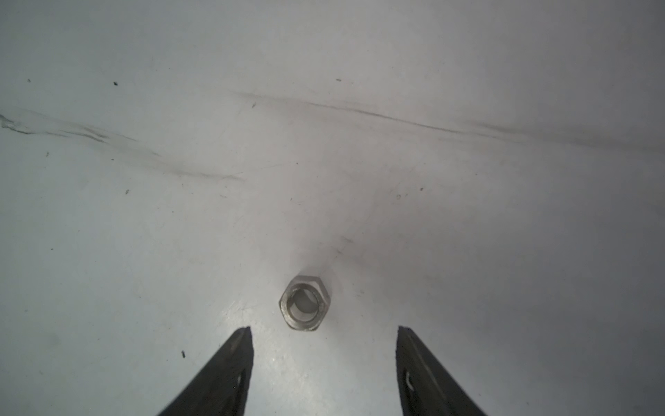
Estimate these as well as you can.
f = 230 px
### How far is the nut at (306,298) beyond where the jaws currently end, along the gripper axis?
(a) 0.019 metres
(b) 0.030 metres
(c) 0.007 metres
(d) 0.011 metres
(b) 0.030 metres

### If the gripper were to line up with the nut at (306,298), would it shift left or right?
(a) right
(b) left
(b) left

